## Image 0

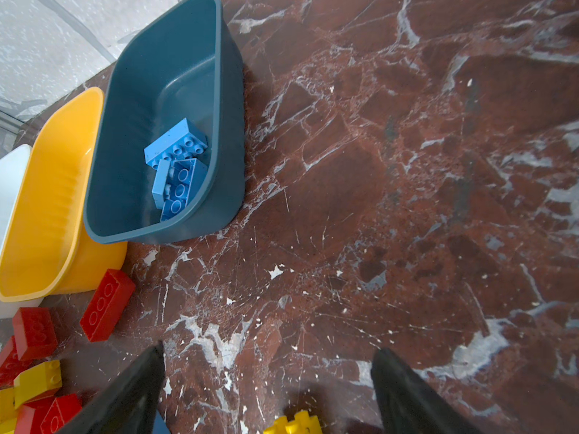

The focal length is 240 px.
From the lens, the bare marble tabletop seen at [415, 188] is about one hundred eighty-six millimetres away.
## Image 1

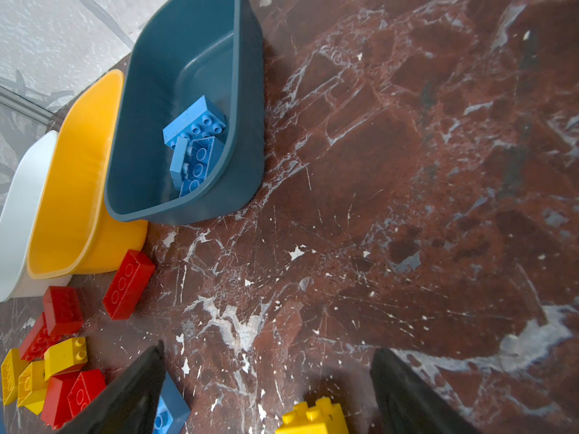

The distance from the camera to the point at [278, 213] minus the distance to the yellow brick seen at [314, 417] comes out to seventy-five millimetres.
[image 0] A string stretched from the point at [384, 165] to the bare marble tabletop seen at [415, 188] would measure twenty-seven millimetres.
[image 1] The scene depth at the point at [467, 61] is one hundred eighty-one millimetres.
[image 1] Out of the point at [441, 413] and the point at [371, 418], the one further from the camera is the point at [371, 418].
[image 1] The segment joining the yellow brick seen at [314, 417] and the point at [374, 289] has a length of seventy-eight millimetres.
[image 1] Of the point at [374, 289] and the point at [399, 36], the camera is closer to the point at [374, 289].
